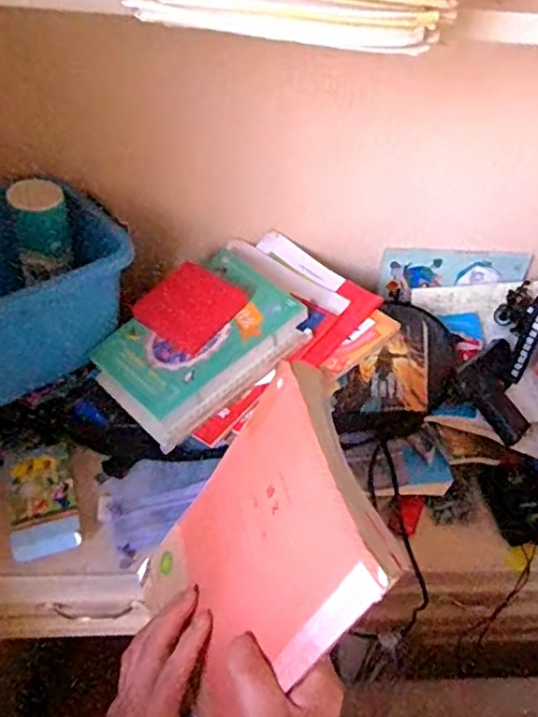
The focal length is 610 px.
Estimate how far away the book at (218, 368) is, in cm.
70.4
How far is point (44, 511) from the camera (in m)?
0.661
